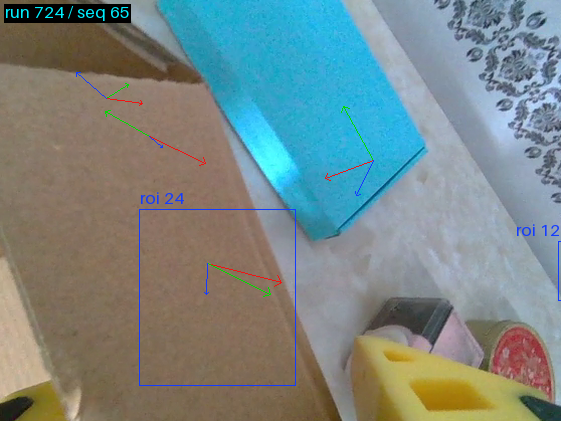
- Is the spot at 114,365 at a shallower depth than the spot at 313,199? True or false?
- True.
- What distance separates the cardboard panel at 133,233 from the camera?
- Roughly 5.7 cm.
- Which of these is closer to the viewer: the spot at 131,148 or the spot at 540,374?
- The spot at 131,148.
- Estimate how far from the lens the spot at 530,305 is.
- Roughly 42.8 cm.
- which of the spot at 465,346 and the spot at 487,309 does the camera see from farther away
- The spot at 487,309.
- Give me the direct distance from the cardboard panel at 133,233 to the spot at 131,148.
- Roughly 1.4 cm.
